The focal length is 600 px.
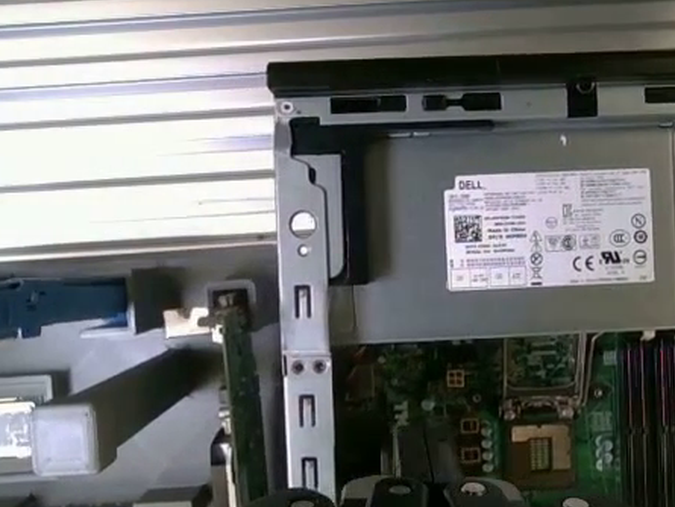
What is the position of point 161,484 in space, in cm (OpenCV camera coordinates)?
(-10.9, 14.5, 38.0)

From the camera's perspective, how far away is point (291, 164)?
0.210 meters

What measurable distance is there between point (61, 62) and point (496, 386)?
0.340m

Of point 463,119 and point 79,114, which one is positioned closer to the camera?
point 463,119

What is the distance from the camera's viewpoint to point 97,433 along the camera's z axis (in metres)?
0.244

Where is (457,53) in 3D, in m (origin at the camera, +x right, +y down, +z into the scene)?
(0.076, -0.126, 0.373)

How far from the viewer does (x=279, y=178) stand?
8.25 inches

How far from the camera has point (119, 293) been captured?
0.343 m

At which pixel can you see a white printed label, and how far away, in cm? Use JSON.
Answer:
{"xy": [548, 228], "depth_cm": 21.8}

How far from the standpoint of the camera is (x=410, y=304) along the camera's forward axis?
0.221 m

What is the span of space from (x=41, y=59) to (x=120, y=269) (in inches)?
5.63

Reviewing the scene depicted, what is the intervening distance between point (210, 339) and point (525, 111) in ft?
0.807

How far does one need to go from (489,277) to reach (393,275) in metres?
0.035

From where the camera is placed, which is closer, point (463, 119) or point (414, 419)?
point (463, 119)

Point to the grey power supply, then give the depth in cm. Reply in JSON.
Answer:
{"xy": [404, 231], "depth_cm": 22.1}

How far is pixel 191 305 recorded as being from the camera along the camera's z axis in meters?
0.380

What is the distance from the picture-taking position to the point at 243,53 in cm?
38.4

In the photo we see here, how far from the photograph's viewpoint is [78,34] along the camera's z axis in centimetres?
39.2

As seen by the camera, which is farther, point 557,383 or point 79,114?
point 79,114
